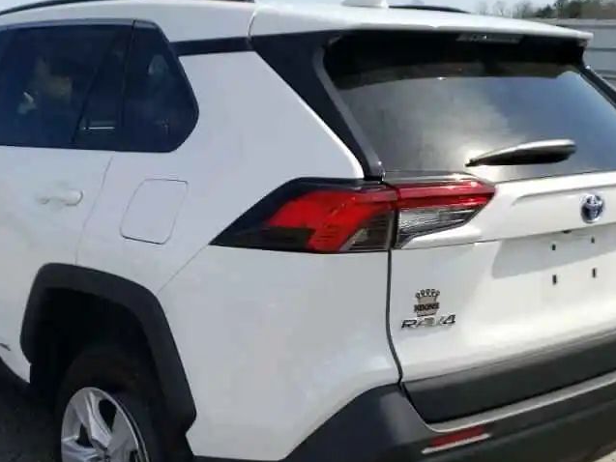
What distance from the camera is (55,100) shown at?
3.49 meters

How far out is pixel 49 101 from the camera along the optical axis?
3516mm

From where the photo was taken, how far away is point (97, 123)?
3.22 meters

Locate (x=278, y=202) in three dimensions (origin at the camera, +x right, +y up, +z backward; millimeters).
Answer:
(-81, 75, -2519)

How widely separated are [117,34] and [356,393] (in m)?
1.60

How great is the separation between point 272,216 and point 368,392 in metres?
0.53

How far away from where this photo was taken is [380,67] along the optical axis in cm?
274

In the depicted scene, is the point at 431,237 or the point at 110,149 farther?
the point at 110,149

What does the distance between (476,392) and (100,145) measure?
147 cm

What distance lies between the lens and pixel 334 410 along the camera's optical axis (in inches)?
97.4

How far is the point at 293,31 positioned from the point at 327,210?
580 mm

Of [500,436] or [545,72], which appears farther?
[545,72]

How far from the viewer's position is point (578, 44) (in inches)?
132

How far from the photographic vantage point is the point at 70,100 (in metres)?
3.41

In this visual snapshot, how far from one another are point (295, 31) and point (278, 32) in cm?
6

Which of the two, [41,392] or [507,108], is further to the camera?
[41,392]

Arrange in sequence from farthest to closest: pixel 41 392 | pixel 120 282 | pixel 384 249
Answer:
pixel 41 392
pixel 120 282
pixel 384 249

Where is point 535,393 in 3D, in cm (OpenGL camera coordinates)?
(64, -47, -276)

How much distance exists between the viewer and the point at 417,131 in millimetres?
2649

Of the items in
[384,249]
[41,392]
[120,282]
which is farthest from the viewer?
[41,392]

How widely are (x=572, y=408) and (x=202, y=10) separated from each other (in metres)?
1.64

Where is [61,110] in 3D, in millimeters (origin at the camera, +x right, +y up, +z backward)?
(-906, 443, -3436)

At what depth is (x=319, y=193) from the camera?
2.46 metres
